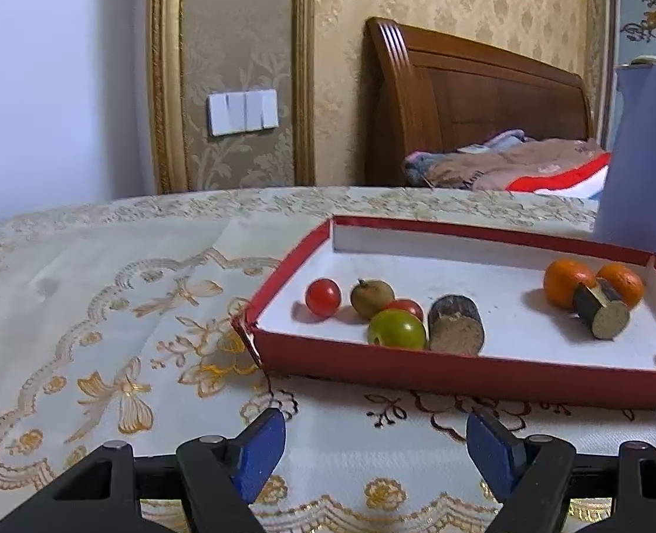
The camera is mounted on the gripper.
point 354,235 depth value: 40.8 centimetres.
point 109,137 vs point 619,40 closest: Point 109,137.
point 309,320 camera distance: 30.8 centimetres.
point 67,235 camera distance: 51.7 centimetres.
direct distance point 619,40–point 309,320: 388.8 centimetres.
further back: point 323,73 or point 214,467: Point 323,73.
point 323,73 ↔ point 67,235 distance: 82.4 centimetres.
